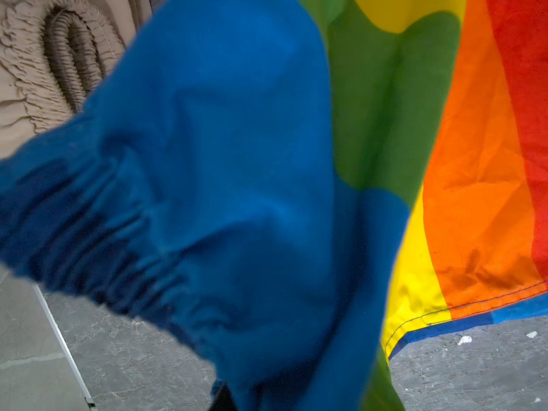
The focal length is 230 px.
Operator: For this image, determine the depth of the surface at column 505, row 91.
Robot: The camera is 13.8cm from the surface at column 505, row 91.
Operator: How far away from the viewer does the surface at column 18, row 142 sit?
Robot: Estimated at 18.3cm.
Operator: What's the z-distance of the surface at column 258, row 389 from the camera?
Robot: Roughly 6.5cm from the viewpoint.
Operator: the surface at column 286, row 369 or the surface at column 98, row 366 nearer to camera
Robot: The surface at column 286, row 369, by the look of it.
Operator: How far does the camera sit from the surface at column 488, row 212?
Robot: Roughly 16.2cm.
Operator: The surface at column 28, row 106 — depth?
Robot: It's roughly 17.0cm from the lens.
